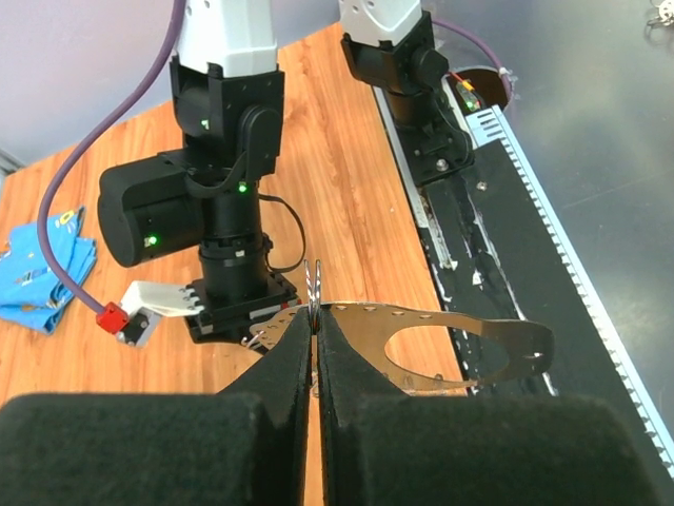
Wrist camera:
How far from the camera would you say the spot at pixel (494,54) is (metres)? A rough figure will do. Answer: 0.57
How far does the spot at pixel (602,53) lie from the point of view of this shot (metres)? A rough figure will do. Answer: 0.52
Out of the spot at pixel (25,357) and the spot at pixel (559,280), which is closer in? Answer: spot at pixel (559,280)
At what distance from the camera does the spot at pixel (512,194) appear (metres)? A rough figure will do. Answer: 0.48
